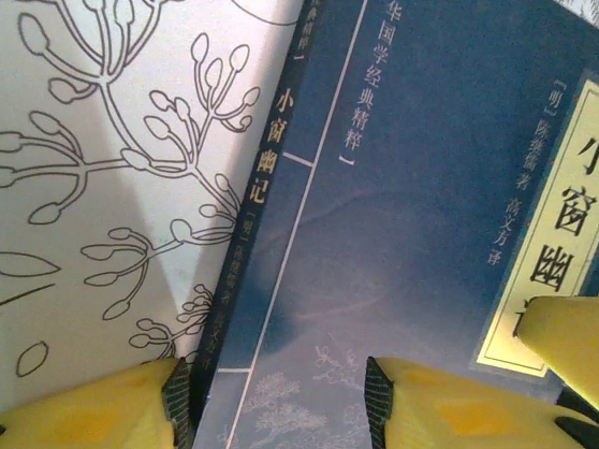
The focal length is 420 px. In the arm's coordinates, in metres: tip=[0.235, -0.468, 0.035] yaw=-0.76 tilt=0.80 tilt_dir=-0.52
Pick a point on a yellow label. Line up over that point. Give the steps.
Yellow label: pixel (569, 222)
Spot straight below the gripper: (262, 367)
Offset right in the picture ≈ 0.099 m
Offset up in the picture ≈ 0.021 m
Picture right, in the arm's axes = (cos(yaw), sin(yaw)) = (cos(-0.76), sin(-0.76)) = (0.725, -0.689)
Picture up, in the arm's axes = (-sin(yaw), cos(yaw)) = (0.689, 0.725)
Move = offset right * picture right + offset up * picture up = 0.099 * (0.725, -0.689) + 0.021 * (0.689, 0.725) = (0.086, -0.053) m
Target = tip + move = (0.235, -0.468) + (0.086, -0.053) = (0.321, -0.521) m
Distance to move = sqrt(0.086^2 + (-0.053)^2) = 0.101 m
Lined up already (within 0.02 m)? 0.101 >= 0.02, so no
